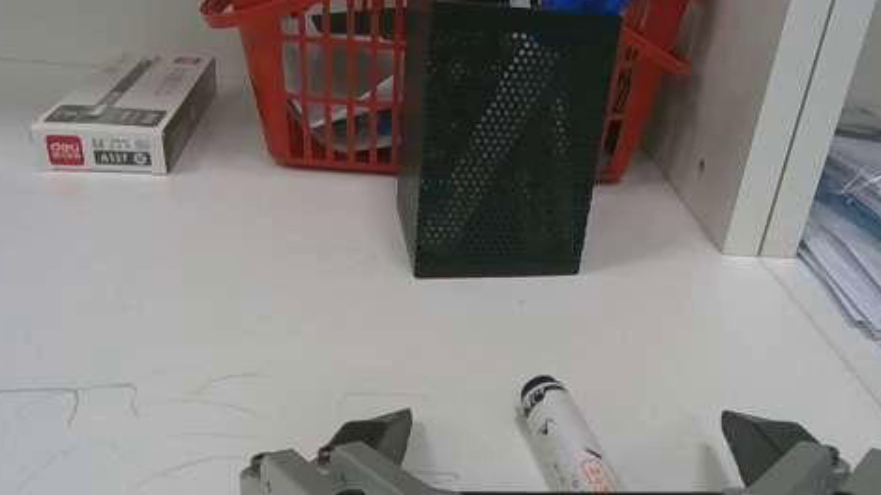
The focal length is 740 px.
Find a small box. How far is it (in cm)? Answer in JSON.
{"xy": [126, 122], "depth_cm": 35.3}
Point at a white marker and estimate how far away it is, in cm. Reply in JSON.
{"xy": [565, 443], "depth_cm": 20.4}
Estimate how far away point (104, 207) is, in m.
0.322
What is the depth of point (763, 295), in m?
0.324
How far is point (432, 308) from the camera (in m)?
0.283
